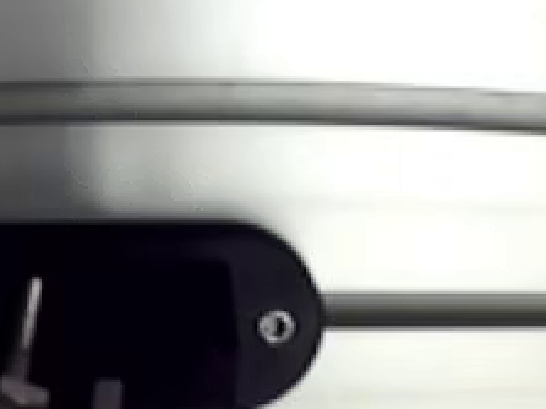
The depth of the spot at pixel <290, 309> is 212 millimetres.
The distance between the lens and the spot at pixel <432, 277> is 226 millimetres.
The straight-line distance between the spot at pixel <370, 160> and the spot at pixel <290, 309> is 39 millimetres.
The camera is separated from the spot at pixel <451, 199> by 222 millimetres.
